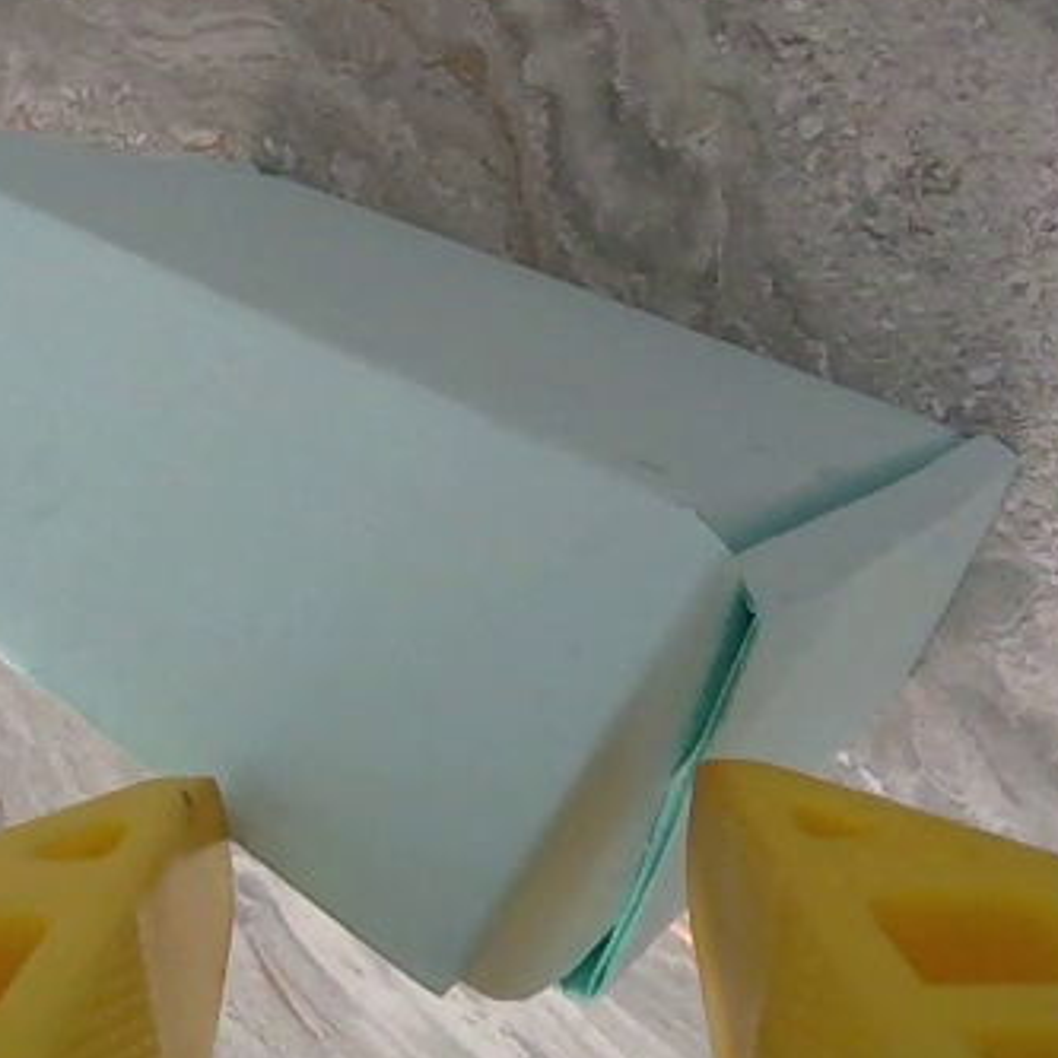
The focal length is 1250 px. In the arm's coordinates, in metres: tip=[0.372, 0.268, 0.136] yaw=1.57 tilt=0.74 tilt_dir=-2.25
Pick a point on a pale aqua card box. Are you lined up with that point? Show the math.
Pale aqua card box: pixel (395, 535)
Where the gripper would land, going straight down: (459, 830)
Offset right in the image ≈ -0.012 m
Offset up in the image ≈ 0.020 m
Image right, in the arm's axes = (cos(yaw), sin(yaw)) = (cos(1.57), sin(1.57)) = (0.001, 1.000)
Image up, in the arm's axes = (-sin(yaw), cos(yaw)) = (-1.000, 0.001)
Move = offset right · image right + offset up · image up = -0.012 · (0.001, 1.000) + 0.020 · (-1.000, 0.001) = (-0.020, -0.012) m
Goal = tip + move = (0.372, 0.268) + (-0.020, -0.012) = (0.352, 0.256) m
Distance to move = √((-0.020)² + (-0.012)²) = 0.023 m
Lined up (within 0.02 m)? 0.023 ≥ 0.02, so no
